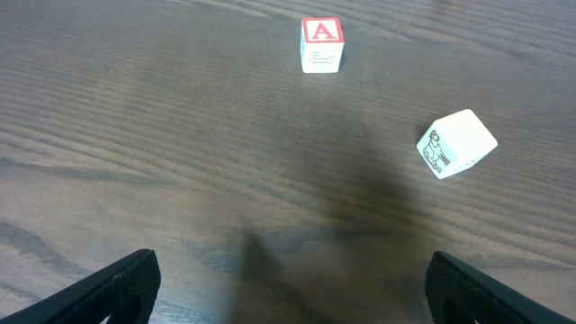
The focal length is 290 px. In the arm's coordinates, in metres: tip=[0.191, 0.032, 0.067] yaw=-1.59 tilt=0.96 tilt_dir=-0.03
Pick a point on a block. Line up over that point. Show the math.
Block: pixel (456, 142)
Where the gripper would land: (284, 290)
Offset right in the image ≈ 0.103 m
Offset up in the image ≈ 0.082 m
Image right, in the arm's axes = (cos(yaw), sin(yaw)) = (cos(-1.59), sin(-1.59)) = (-0.019, -1.000)
Image up, in the arm's axes = (-sin(yaw), cos(yaw)) = (1.000, -0.019)
Move = offset right × image right + offset up × image up = 0.103 × (-0.019, -1.000) + 0.082 × (1.000, -0.019) = (0.080, -0.105) m
Goal = tip + move = (0.191, 0.032) + (0.080, -0.105) = (0.271, -0.073) m
Distance to move = √(0.080² + (-0.105)²) = 0.132 m
Lined up to begin with (within 0.02 m)? 0.132 ≥ 0.02, so no
